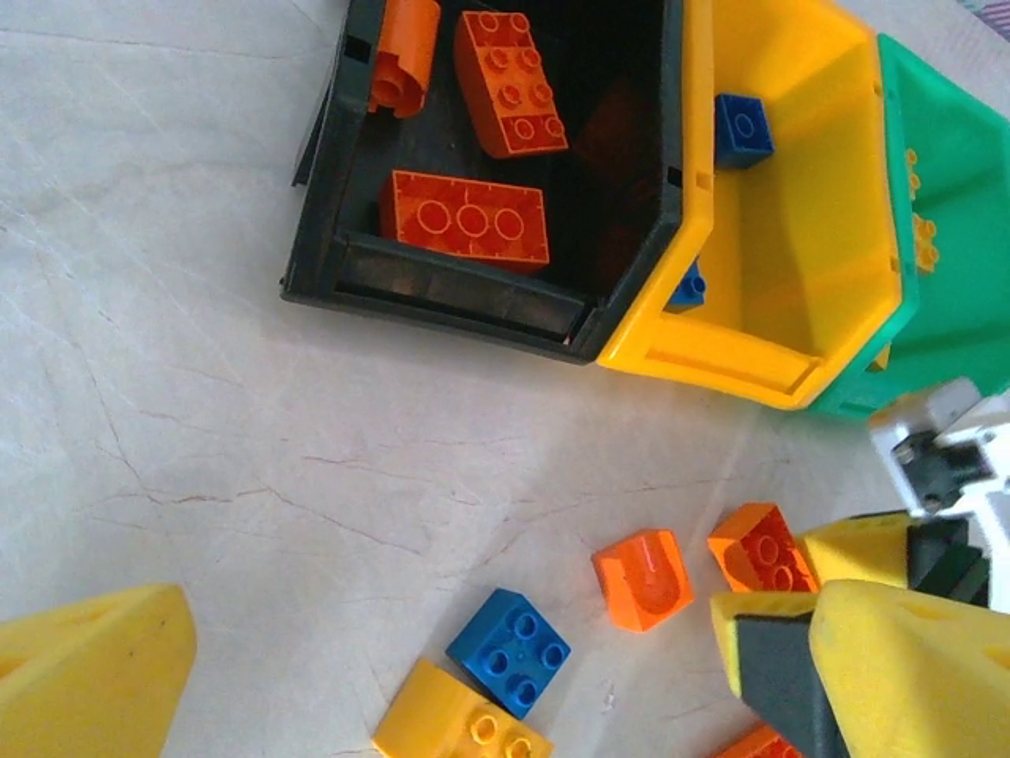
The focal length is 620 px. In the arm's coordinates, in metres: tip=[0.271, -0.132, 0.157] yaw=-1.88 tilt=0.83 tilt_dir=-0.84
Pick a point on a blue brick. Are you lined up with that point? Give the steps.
Blue brick: at (508, 651)
Spot straight below the gripper: (302, 569)
Gap right in the image ≈ 0.070 m
Gap up in the image ≈ -0.030 m
Image right, in the arm's axes = (cos(yaw), sin(yaw)) = (cos(-1.88), sin(-1.88)) = (-0.304, -0.953)
Image up, in the arm's axes = (-sin(yaw), cos(yaw)) = (0.953, -0.304)
Move = gap right * image right + gap up * image up = 0.070 * (-0.304, -0.953) + (-0.030) * (0.953, -0.304) = (-0.050, -0.058) m
Target = tip + move = (0.271, -0.132) + (-0.050, -0.058) = (0.221, -0.190) m
Distance to move = sqrt((-0.050)^2 + (-0.058)^2) = 0.077 m
Lined up (within 0.02 m)? 0.077 >= 0.02, so no
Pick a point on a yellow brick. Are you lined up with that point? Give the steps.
Yellow brick: at (460, 725)
Spot straight below the gripper: (302, 569)
Gap right in the image ≈ 0.051 m
Gap up in the image ≈ -0.052 m
Image right, in the arm's axes = (cos(yaw), sin(yaw)) = (cos(-1.88), sin(-1.88)) = (-0.304, -0.953)
Image up, in the arm's axes = (-sin(yaw), cos(yaw)) = (0.953, -0.304)
Move = gap right * image right + gap up * image up = 0.051 * (-0.304, -0.953) + (-0.052) * (0.953, -0.304) = (-0.065, -0.033) m
Target = tip + move = (0.271, -0.132) + (-0.065, -0.033) = (0.206, -0.165) m
Distance to move = sqrt((-0.065)^2 + (-0.033)^2) = 0.073 m
Lined up (within 0.02 m)? 0.073 >= 0.02, so no
